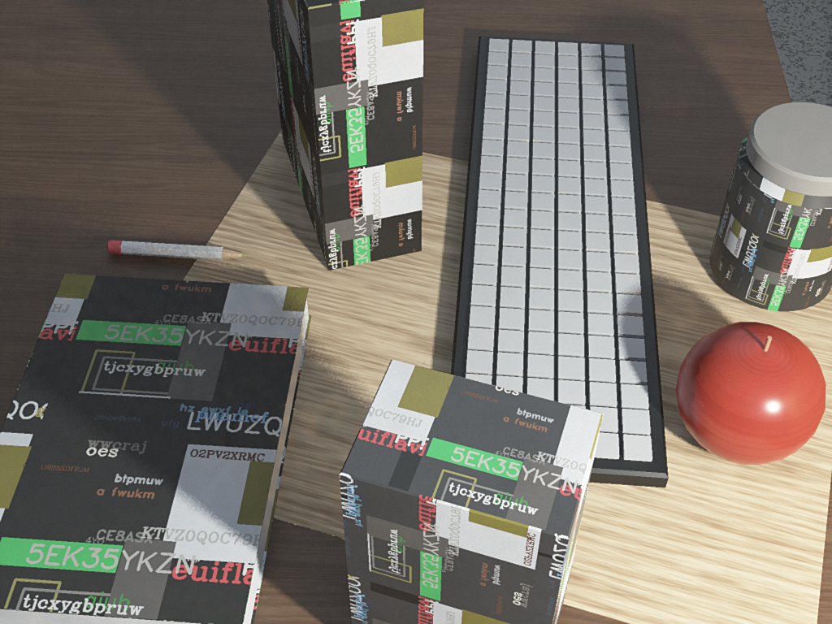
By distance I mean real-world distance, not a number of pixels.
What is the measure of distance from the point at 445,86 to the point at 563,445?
1.648ft

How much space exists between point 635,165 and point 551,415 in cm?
38.6

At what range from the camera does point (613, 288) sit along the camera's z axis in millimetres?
742

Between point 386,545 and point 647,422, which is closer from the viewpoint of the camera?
point 386,545

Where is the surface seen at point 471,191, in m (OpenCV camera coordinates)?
(0.040, -0.087, 0.807)

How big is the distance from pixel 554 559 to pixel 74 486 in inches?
11.55

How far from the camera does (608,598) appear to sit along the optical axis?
60.5 centimetres

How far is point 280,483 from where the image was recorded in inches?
25.76

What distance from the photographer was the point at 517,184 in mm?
808

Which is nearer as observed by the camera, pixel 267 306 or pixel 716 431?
pixel 716 431

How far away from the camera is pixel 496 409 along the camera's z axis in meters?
0.490

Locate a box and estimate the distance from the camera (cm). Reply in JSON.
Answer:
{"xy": [463, 501], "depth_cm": 45.8}

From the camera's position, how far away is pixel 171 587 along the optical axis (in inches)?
22.75

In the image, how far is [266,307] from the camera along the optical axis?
0.711 metres

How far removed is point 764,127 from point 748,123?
0.200 meters

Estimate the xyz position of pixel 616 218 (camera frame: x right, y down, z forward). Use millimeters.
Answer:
(141, -66, 784)

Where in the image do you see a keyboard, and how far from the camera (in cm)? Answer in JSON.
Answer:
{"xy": [563, 244], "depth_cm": 76.5}

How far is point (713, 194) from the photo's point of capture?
827 millimetres

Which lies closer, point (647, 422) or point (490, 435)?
point (490, 435)
